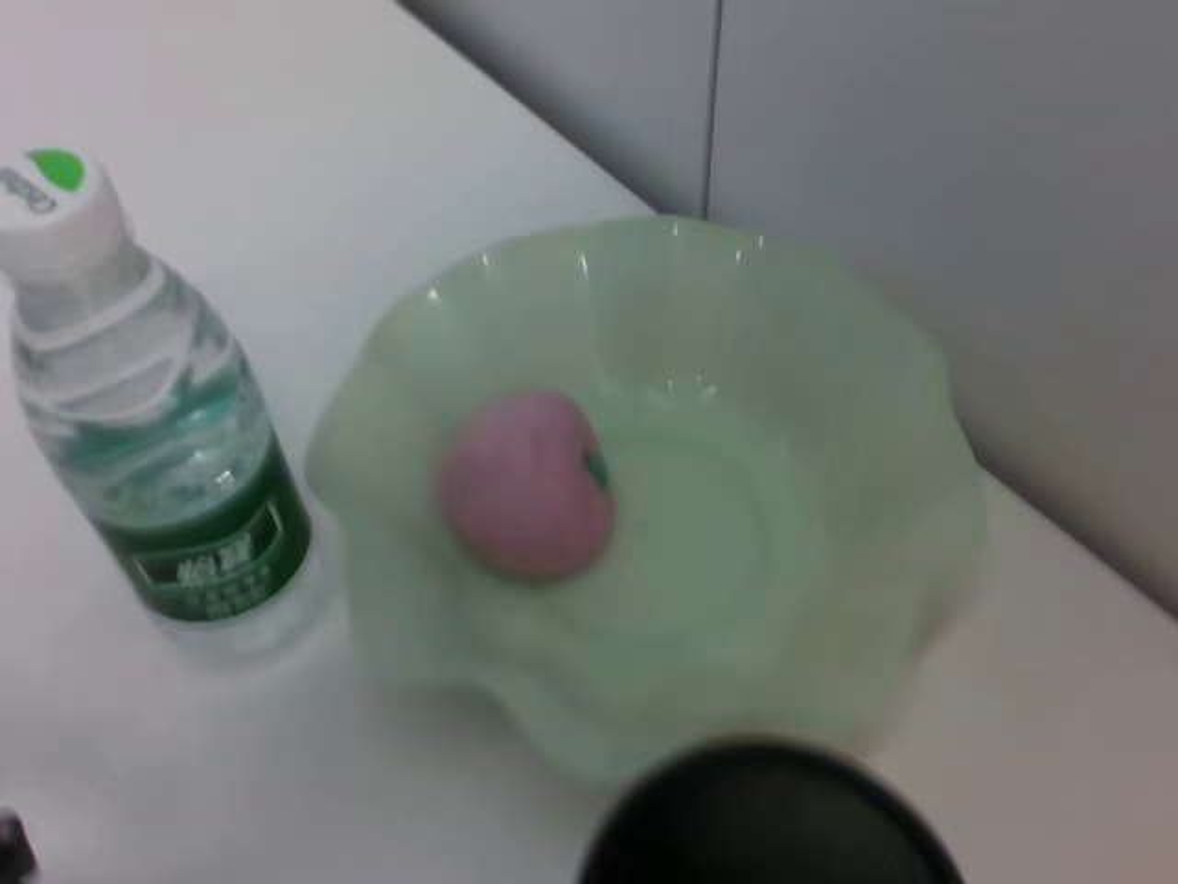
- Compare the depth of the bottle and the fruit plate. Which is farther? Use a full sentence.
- From the camera's viewpoint, the farther of the bottle and the fruit plate is the fruit plate.
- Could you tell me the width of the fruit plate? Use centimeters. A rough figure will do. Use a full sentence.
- Edge to edge, the fruit plate spans 22cm.
